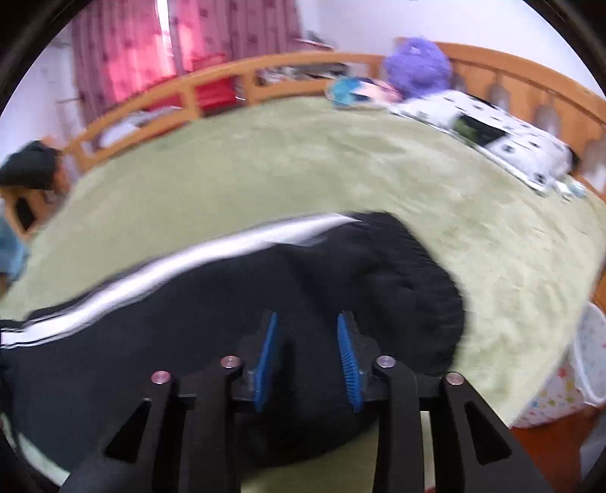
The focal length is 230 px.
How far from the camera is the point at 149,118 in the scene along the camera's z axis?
4.297 feet

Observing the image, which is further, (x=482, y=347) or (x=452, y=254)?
(x=452, y=254)

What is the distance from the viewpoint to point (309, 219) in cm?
21.7

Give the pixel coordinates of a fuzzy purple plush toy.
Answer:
(417,65)

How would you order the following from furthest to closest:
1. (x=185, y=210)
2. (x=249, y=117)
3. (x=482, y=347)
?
(x=249, y=117), (x=185, y=210), (x=482, y=347)

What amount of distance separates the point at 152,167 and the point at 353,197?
62.7 centimetres

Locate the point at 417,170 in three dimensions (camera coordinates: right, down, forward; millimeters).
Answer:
(203, -161, 375)

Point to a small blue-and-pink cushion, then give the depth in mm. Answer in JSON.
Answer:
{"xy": [360, 91], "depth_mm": 745}

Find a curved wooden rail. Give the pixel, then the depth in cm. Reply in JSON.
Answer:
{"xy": [250, 86], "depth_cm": 82.0}

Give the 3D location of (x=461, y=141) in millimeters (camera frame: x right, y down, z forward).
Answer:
(446, -340, 509)

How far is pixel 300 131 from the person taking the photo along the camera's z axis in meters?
0.58

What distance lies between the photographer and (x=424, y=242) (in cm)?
24.7

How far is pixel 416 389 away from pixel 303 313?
101mm

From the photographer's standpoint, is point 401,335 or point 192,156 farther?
point 192,156

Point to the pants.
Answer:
[398,288]

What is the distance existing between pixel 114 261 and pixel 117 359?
0.23 m

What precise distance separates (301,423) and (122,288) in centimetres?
22.6

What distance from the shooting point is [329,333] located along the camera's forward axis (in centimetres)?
14.2

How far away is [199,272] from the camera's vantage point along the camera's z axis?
18.8cm

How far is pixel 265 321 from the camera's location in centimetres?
10.6

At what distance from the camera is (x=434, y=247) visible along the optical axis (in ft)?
0.78
